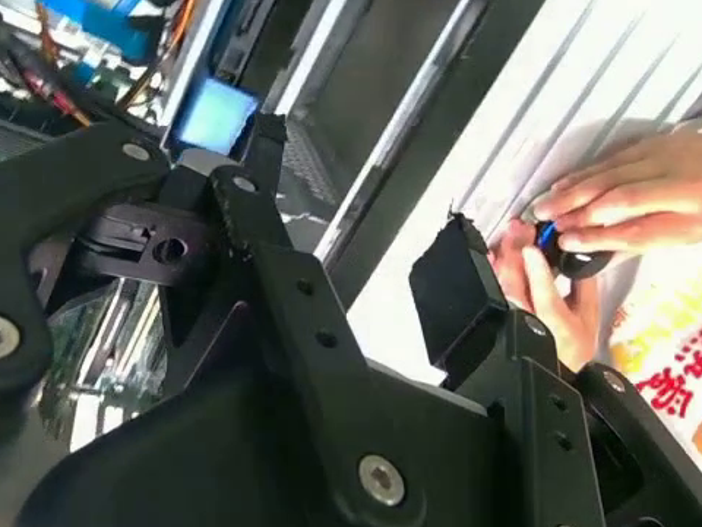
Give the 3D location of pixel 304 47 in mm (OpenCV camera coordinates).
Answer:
(-17, -81, 214)

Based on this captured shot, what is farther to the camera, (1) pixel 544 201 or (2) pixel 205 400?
(1) pixel 544 201

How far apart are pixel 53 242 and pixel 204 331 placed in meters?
0.03

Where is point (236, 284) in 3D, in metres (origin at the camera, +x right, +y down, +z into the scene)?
(-0.018, 0.003, 0.092)

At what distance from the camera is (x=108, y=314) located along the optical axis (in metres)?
0.34

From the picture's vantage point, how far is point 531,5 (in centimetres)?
20.5

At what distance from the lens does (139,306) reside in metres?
0.41

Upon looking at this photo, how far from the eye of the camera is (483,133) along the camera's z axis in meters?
0.44

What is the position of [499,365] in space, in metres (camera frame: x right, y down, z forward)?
(0.026, 0.018, 0.107)

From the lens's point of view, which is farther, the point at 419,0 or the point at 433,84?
the point at 419,0

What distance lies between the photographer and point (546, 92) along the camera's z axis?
43.1cm

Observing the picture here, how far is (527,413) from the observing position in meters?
0.09

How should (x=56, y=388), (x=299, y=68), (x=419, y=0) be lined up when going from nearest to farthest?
(x=299, y=68), (x=419, y=0), (x=56, y=388)

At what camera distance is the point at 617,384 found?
0.383ft

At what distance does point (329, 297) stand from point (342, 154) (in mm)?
228

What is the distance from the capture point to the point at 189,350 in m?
0.10

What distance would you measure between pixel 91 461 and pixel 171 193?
55 millimetres

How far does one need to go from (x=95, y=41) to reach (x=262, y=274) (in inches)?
9.82

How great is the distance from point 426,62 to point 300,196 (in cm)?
8.3

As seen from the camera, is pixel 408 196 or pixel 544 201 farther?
pixel 544 201

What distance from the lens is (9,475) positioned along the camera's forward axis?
0.06 m

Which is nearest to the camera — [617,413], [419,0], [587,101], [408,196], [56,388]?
[617,413]

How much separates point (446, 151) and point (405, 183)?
0.067 feet
